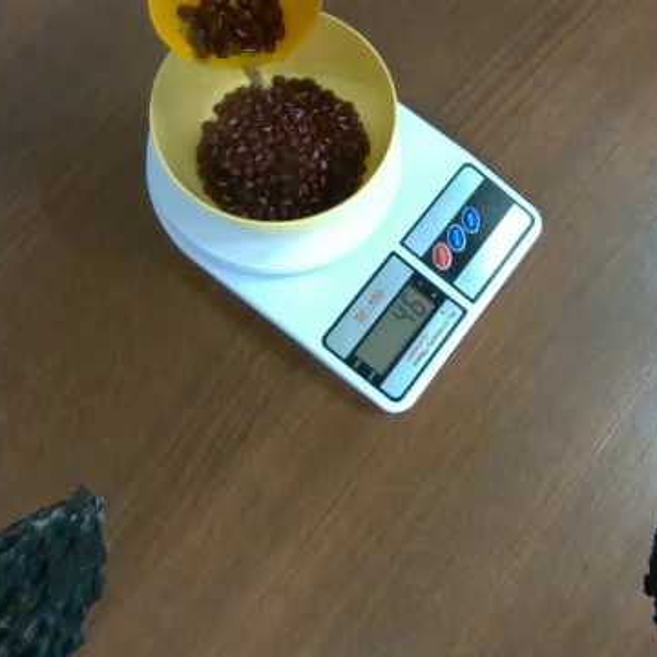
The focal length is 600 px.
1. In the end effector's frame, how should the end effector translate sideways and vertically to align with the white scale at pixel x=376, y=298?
0.6 centimeters to the left, 6.0 centimeters down
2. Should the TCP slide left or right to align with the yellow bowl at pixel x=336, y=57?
Left
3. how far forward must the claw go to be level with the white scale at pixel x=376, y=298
23.9 centimeters
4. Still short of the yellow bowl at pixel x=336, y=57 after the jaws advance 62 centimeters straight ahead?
Nope
